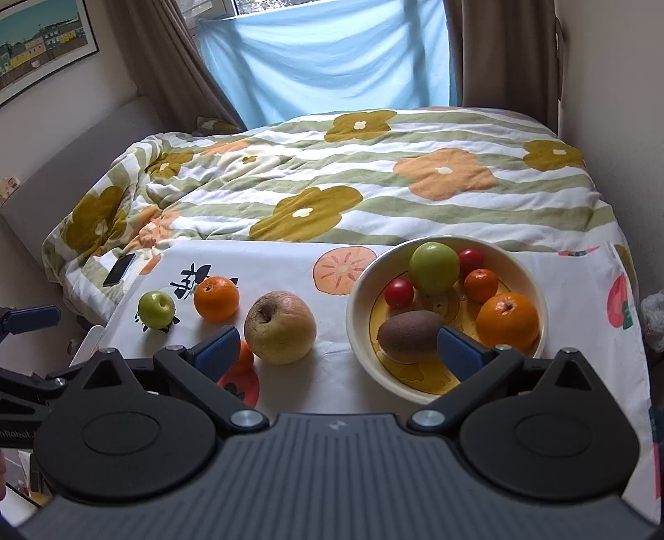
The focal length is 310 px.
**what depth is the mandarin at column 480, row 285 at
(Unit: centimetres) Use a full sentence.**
In this image, the depth of the mandarin at column 480, row 285 is roughly 28.9 centimetres.

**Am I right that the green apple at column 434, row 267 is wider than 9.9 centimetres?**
No

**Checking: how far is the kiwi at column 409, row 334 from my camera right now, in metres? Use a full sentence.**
From where the picture was taken, the kiwi at column 409, row 334 is about 0.261 metres away.

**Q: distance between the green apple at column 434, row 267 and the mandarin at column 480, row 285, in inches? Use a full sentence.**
The distance of the green apple at column 434, row 267 from the mandarin at column 480, row 285 is about 2.1 inches.

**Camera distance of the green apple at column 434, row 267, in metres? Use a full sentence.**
The depth of the green apple at column 434, row 267 is 0.300 metres.

